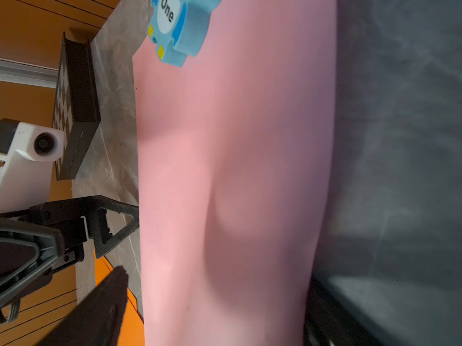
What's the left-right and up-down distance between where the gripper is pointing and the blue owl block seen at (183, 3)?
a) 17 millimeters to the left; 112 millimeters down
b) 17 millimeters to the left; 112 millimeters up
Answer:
b
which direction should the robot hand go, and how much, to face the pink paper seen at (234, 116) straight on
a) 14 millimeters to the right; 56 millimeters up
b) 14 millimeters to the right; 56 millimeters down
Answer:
a
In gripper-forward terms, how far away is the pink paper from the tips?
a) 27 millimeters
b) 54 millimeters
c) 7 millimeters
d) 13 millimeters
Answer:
b
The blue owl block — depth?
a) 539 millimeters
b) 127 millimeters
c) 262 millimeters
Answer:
b
